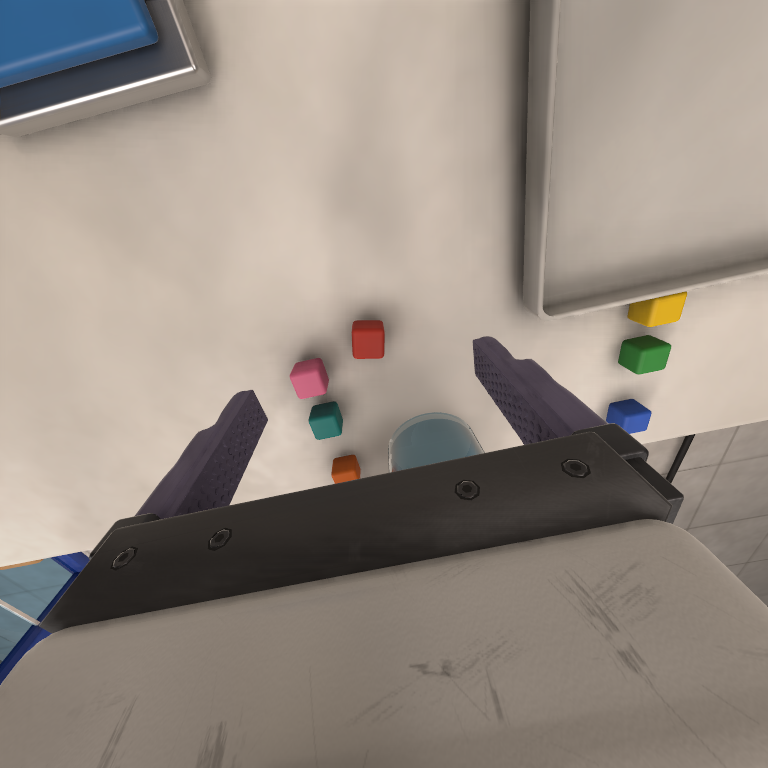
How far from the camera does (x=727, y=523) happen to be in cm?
194.6

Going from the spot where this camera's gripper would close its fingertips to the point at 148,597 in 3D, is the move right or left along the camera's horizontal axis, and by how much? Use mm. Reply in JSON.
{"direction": "left", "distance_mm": 32}

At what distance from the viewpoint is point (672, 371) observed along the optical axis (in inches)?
9.85

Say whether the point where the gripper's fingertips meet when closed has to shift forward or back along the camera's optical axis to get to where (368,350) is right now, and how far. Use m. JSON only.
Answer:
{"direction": "forward", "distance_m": 0.049}

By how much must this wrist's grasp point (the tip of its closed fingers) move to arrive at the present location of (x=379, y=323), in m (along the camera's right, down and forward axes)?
(0.006, -0.040, 0.052)

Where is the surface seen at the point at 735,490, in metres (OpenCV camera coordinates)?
(2.093, 0.634, 1.779)

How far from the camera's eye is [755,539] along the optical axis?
6.762 feet

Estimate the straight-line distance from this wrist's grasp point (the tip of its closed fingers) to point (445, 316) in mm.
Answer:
96

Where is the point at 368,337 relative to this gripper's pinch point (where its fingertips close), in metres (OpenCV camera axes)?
(-0.001, -0.029, 0.044)

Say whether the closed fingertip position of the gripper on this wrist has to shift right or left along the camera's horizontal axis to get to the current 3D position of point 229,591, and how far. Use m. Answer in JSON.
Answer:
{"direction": "left", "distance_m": 0.017}

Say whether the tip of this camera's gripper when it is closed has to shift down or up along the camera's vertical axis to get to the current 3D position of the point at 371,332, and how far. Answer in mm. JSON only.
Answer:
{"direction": "up", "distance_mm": 32}

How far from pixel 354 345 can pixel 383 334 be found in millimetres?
21

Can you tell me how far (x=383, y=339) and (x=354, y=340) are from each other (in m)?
0.019

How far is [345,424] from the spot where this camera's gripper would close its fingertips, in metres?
0.115

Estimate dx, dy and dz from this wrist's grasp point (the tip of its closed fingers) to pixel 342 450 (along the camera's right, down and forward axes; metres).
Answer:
(-0.028, 0.062, 0.120)

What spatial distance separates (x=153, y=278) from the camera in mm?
192

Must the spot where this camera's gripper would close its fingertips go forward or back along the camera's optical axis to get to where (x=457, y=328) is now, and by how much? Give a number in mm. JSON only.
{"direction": "forward", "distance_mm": 68}

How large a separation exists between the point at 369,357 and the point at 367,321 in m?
0.026

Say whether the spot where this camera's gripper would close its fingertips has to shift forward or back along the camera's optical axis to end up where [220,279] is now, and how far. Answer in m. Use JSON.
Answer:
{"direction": "forward", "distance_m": 0.042}

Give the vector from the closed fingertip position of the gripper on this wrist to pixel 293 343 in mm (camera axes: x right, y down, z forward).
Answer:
(-57, -28, 67)
